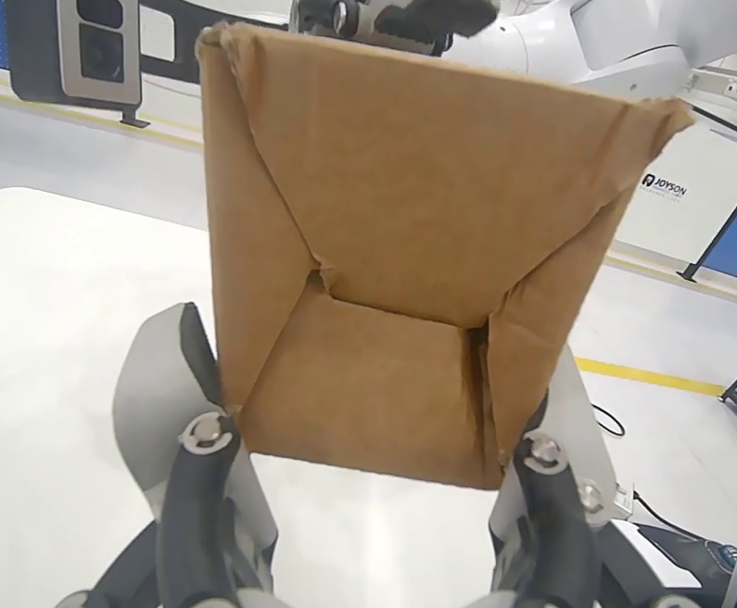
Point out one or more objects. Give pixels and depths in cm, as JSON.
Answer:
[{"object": "carton", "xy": [408, 212], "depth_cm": 9.2}]

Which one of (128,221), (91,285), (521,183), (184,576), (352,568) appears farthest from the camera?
(128,221)

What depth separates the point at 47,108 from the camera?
261.4 cm

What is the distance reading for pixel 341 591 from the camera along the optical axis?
25.5cm

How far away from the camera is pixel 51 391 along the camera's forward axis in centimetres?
31.3

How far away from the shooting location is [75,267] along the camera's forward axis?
0.439m

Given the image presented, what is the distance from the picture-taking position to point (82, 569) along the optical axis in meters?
0.223

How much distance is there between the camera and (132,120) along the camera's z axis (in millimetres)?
2741

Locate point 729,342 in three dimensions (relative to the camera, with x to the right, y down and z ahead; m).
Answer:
(2.260, 0.231, 2.632)

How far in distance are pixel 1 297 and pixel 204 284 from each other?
0.175 meters

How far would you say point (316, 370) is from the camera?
0.355 feet

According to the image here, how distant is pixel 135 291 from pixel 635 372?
215.3 cm

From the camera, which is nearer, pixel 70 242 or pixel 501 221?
pixel 501 221

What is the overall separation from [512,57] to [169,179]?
226.6cm

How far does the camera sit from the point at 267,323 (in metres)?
0.102

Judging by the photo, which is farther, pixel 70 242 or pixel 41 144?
pixel 41 144

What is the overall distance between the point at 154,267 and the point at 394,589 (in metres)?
0.394

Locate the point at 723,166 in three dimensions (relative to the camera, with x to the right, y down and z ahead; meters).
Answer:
(2.661, -1.042, 3.225)
